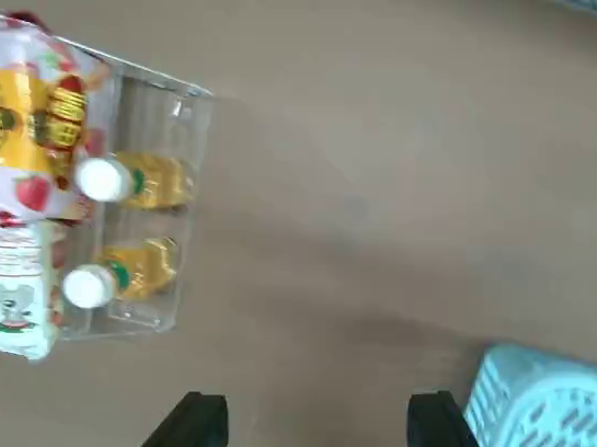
Measure the width of the juice bottle @ (126, 273) from the image. Use metres. Tell me briefly. -> roughly 0.061 m
